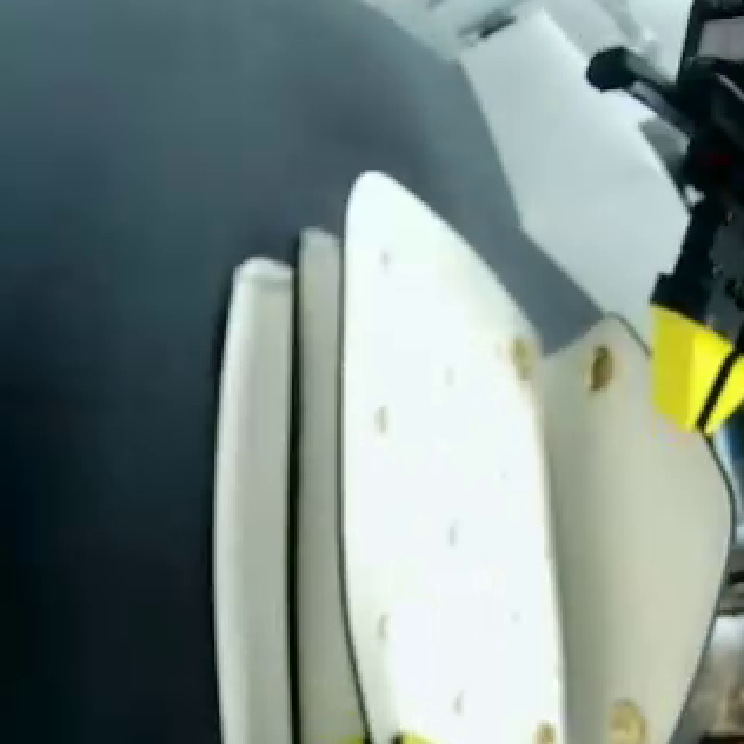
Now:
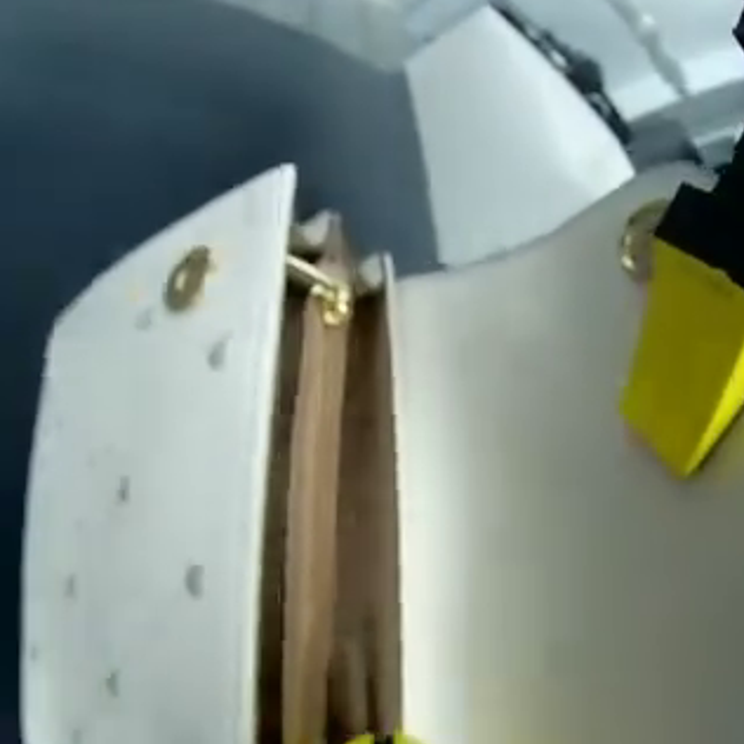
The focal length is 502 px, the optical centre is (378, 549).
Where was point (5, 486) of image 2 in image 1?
[180, 339]
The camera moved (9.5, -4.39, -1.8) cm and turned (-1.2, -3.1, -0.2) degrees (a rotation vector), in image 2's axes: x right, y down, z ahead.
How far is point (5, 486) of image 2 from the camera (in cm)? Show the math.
Same point in image 1: (180, 339)
Lens distortion: too large to triangulate
Depth by eye ≈ 16.0 cm
